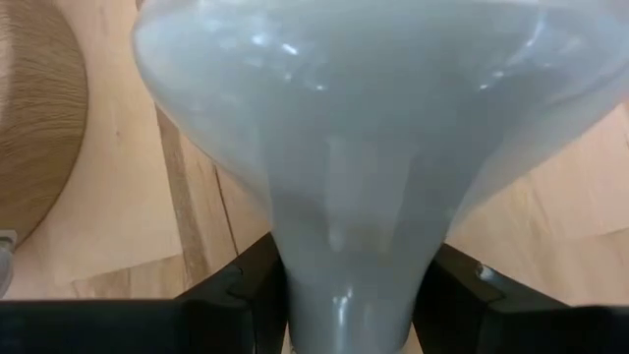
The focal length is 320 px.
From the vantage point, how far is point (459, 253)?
0.263ft

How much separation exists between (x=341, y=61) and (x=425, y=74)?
0.031 metres

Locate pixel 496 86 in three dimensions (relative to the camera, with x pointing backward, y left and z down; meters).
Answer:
(-0.115, -0.066, -0.034)

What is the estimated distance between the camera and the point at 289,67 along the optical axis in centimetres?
11.2

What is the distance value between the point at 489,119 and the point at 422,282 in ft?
0.226

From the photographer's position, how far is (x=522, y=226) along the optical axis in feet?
0.371

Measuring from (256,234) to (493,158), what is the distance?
92 mm

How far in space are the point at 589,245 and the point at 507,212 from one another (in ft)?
0.105

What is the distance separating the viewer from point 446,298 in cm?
7.1

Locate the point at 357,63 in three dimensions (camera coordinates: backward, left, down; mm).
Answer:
(-112, -15, -41)

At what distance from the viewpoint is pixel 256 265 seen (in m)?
0.072

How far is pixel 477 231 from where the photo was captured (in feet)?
0.371

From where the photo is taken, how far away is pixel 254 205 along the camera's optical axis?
11.5cm

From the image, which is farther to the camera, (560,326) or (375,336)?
(375,336)

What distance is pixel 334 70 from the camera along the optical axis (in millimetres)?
112

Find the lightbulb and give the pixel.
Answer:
(344,129)

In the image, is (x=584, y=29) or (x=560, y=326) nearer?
(x=560, y=326)

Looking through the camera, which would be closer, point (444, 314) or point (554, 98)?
point (444, 314)
